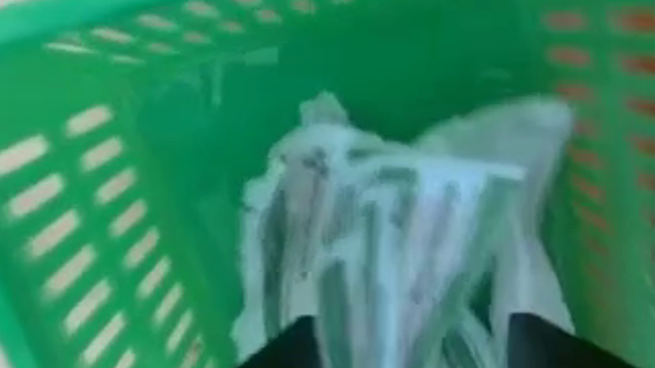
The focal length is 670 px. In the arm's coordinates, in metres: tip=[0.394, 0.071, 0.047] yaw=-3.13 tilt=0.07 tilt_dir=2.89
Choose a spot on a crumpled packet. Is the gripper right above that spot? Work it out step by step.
Crumpled packet: at (394, 264)
Where the gripper would land: (404, 313)
Gap right in the image ≈ -0.002 m
Gap up in the image ≈ 0.009 m
Image right, in the arm's axes = (cos(yaw), sin(yaw)) = (cos(-3.13), sin(-3.13)) = (-1.000, -0.012)
Image up, in the arm's axes = (-sin(yaw), cos(yaw)) = (0.012, -1.000)
Move = gap right · image right + gap up · image up = -0.002 · (-1.000, -0.012) + 0.009 · (0.012, -1.000) = (0.002, -0.009) m
Goal = tip + move = (0.394, 0.071) + (0.002, -0.009) = (0.396, 0.062) m
Distance to move = √(0.002² + (-0.009)²) = 0.009 m
Lined up (within 0.02 m)? 0.009 < 0.02, so yes
